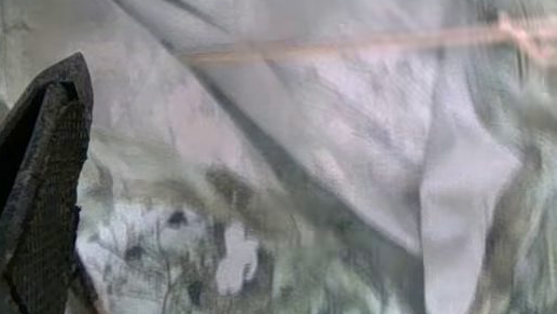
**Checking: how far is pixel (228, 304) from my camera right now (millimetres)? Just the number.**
514

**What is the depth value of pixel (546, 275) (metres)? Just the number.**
0.385

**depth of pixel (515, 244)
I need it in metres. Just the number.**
0.391

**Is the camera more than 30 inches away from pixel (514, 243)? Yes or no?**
no

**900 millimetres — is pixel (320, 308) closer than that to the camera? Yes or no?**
yes

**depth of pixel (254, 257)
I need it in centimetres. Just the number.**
50.6

